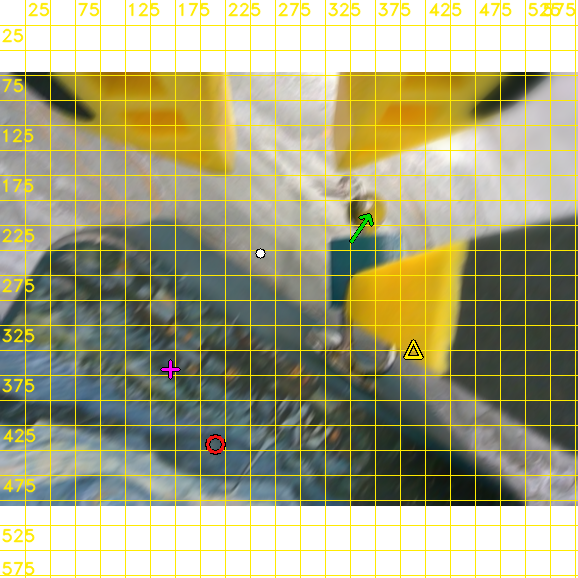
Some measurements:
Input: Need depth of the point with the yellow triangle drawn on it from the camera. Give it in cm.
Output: 9.2
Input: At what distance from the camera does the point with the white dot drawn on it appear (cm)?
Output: 17.2
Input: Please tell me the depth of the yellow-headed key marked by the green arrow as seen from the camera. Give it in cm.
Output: 10.8
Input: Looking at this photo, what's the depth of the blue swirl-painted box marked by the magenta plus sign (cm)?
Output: 9.5
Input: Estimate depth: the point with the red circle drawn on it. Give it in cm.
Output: 10.2
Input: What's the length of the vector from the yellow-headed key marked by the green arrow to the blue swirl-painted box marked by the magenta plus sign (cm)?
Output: 7.3
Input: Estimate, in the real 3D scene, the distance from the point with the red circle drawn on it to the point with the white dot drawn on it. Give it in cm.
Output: 9.4
